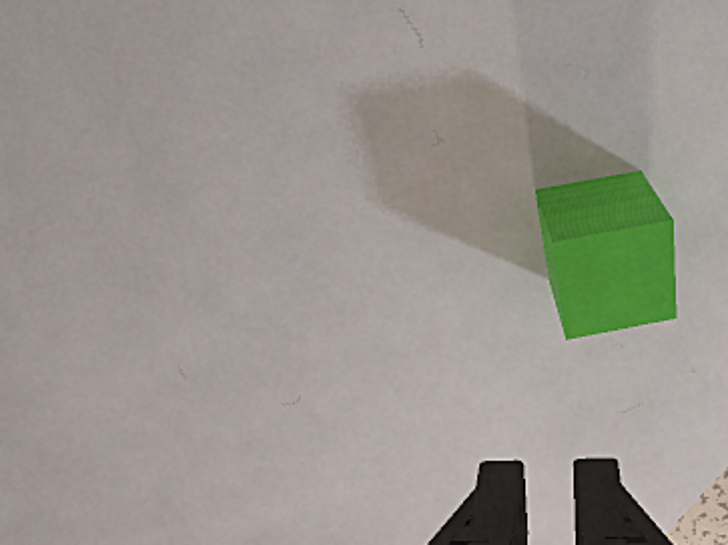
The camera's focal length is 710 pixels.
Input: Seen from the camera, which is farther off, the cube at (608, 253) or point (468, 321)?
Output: Point (468, 321)
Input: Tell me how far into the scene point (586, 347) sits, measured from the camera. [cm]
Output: 21.1 centimeters
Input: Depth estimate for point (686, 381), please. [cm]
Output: 21.6 centimeters
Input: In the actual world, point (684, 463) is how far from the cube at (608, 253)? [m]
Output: 0.120 meters
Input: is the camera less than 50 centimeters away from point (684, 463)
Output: Yep
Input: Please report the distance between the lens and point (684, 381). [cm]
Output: 21.6 centimeters
